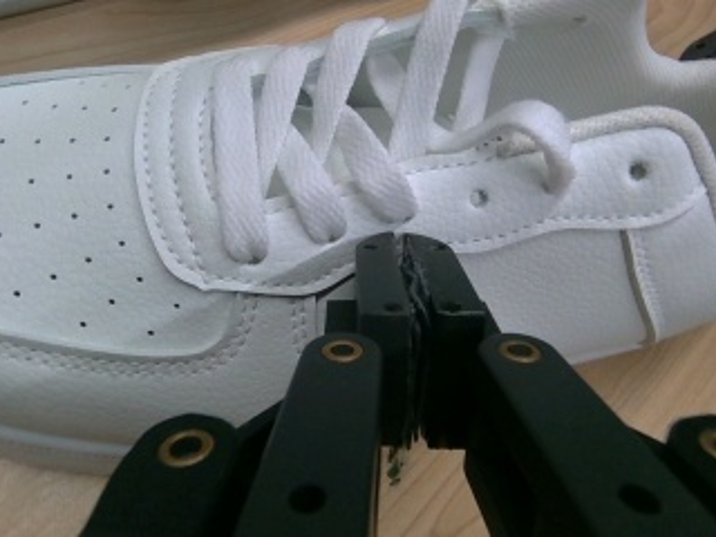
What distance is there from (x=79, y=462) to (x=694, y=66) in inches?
7.81

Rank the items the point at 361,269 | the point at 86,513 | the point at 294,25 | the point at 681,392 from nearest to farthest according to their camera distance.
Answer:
1. the point at 361,269
2. the point at 86,513
3. the point at 681,392
4. the point at 294,25

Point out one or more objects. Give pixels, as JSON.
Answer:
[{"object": "laces", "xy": [325, 146]}]

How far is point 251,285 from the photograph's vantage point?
11.1cm

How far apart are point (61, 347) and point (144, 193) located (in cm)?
3.9

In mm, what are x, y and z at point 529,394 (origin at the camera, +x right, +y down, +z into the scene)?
(22, 16, 63)

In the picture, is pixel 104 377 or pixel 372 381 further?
pixel 104 377

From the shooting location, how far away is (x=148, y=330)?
0.365 ft

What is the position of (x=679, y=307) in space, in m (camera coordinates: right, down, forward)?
(0.099, 0.012, 0.151)

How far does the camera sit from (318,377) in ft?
0.223

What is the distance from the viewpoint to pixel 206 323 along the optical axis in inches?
4.45

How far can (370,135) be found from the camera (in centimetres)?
11.3

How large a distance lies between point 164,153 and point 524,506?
10.5 cm

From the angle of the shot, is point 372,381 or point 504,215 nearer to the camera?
point 372,381

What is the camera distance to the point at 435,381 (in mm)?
83

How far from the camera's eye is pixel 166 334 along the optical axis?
0.112 meters

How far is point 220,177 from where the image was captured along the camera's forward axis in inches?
4.29

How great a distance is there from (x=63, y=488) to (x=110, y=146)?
8.3 centimetres
